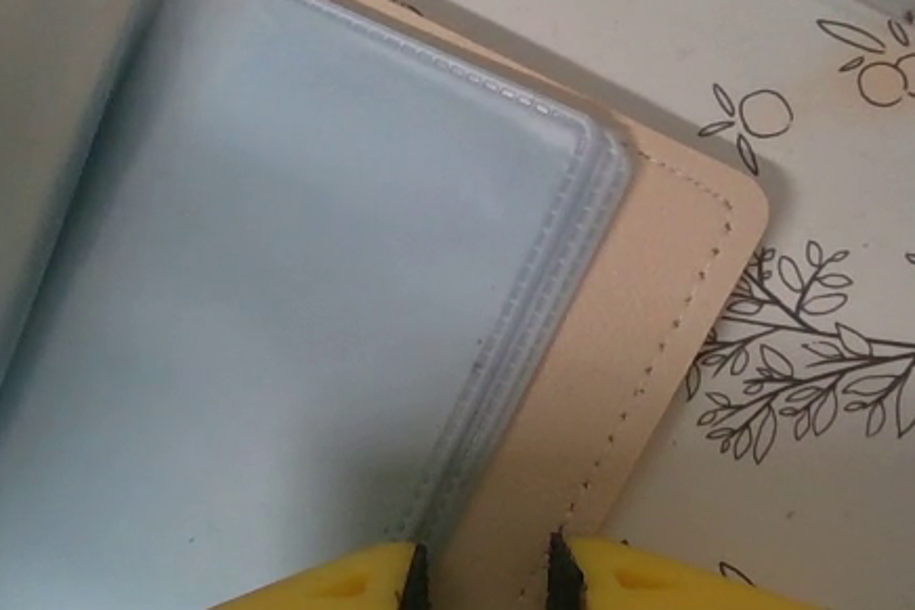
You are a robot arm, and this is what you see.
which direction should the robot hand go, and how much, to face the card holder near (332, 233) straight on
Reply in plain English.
Correction is 18 mm left and 34 mm up.
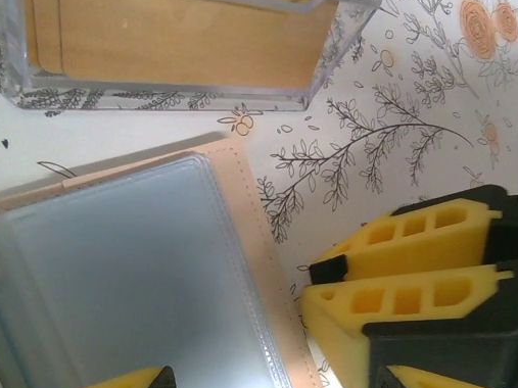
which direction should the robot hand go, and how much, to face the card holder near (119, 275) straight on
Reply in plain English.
Correction is 44 mm left and 15 mm up.
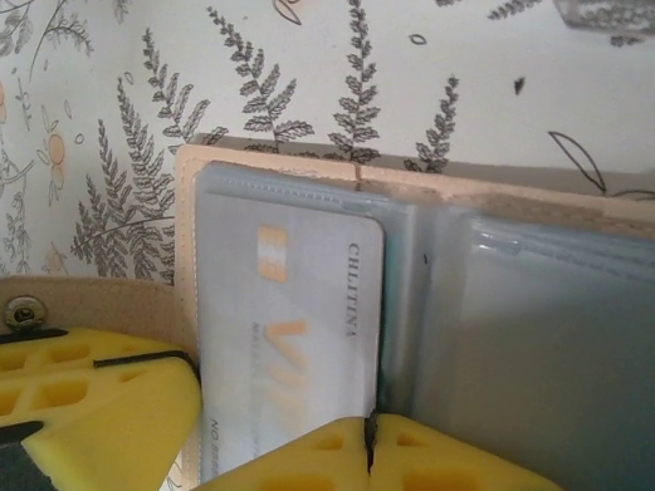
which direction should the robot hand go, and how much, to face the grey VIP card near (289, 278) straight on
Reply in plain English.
Correction is 16 mm left and 25 mm up.
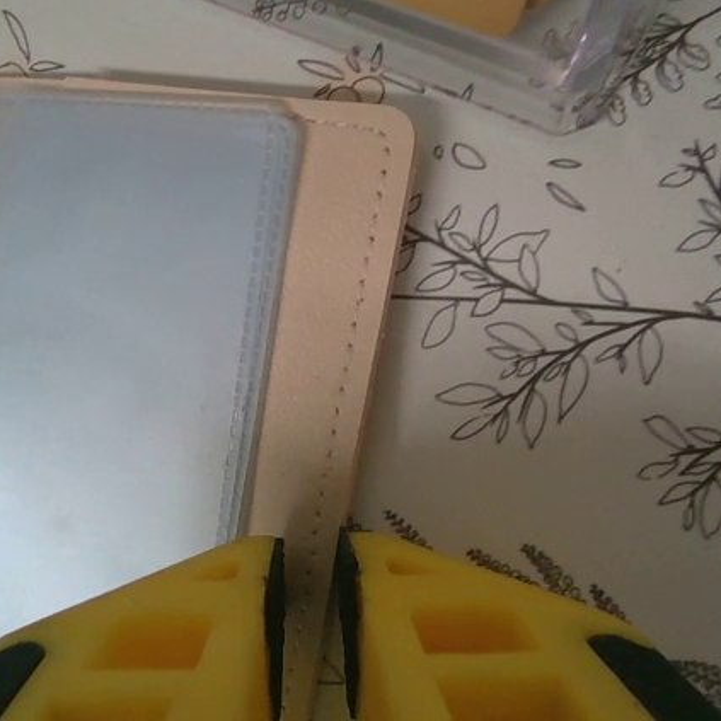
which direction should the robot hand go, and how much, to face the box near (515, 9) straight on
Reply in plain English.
Correction is 24 mm right and 71 mm up.
